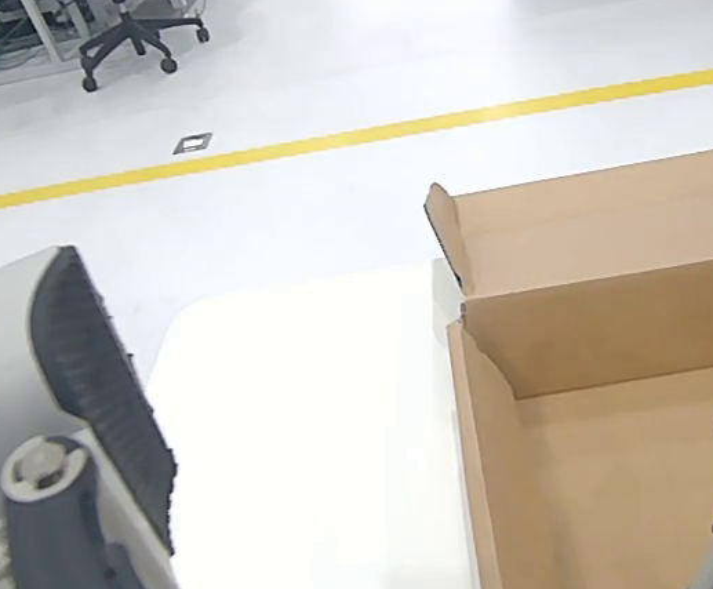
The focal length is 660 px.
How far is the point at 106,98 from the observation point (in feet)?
9.302

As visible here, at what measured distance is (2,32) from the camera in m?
3.837

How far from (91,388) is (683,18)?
266.1 cm

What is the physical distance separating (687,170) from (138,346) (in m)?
1.349

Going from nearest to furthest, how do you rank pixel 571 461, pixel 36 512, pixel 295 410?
pixel 36 512 < pixel 571 461 < pixel 295 410

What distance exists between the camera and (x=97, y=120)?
8.819 ft

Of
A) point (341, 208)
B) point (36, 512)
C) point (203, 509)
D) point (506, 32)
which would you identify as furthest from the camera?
point (506, 32)

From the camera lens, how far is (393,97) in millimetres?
2270

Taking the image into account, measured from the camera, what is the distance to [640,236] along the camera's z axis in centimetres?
38.8

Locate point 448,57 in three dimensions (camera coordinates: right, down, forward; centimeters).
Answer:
(34.3, -88.2, 240.8)

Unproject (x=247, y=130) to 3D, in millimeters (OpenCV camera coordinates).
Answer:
(-376, -572, 2326)

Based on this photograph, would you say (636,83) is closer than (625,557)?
No

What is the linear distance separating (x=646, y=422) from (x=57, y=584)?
1.057 ft

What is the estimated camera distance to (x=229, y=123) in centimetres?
240.5

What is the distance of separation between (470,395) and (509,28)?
2.507 metres

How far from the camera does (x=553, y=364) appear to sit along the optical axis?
1.176ft

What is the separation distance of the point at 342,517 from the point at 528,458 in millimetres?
102

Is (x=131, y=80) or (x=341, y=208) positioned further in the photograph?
(x=131, y=80)

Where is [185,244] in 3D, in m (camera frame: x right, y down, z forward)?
(-0.472, -0.139, 1.881)

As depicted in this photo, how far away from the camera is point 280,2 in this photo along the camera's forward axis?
3310mm

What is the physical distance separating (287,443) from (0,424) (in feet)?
1.018

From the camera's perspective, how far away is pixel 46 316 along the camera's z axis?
0.100 metres

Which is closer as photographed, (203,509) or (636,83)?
(203,509)
